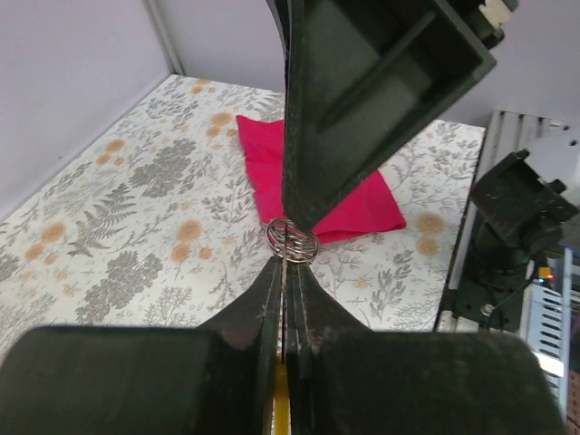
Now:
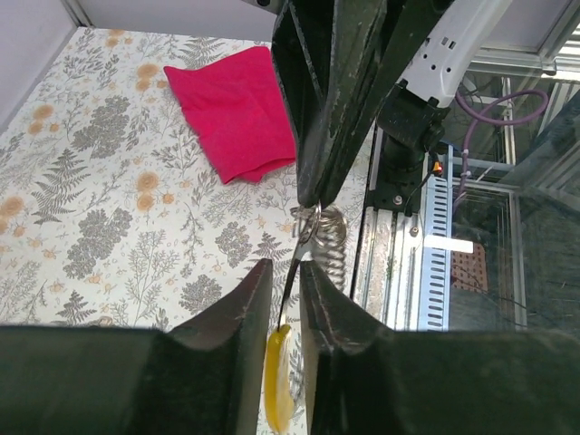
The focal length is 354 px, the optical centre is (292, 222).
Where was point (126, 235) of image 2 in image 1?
[150, 286]
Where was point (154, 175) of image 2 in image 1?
[198, 224]
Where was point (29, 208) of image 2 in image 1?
[68, 237]
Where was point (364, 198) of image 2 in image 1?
[441, 297]
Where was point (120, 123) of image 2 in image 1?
[180, 165]
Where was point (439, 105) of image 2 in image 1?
[566, 195]
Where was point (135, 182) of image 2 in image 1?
[177, 229]
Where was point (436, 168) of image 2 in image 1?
[544, 275]
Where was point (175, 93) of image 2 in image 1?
[242, 143]
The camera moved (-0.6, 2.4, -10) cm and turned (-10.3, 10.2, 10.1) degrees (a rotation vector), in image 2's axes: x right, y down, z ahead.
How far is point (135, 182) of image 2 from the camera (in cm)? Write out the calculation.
Match in image 1: (177, 229)
Lens distortion: small
With the camera's turn undone = (177, 229) rotated by (10.3, -10.2, -10.1) degrees = (99, 191)
Parallax in x = 99 - 135 = -36 px
Pixels from centre = 99 - 292 = -193 px
Depth = (focal length * move right - pixels from centre * move ahead) / parallax = (354 * (-0.6) - (-193) * (-10)) / (-36) = (-212.4 - 1930) / (-36) = -2142.4 / (-36) = 59.5 cm
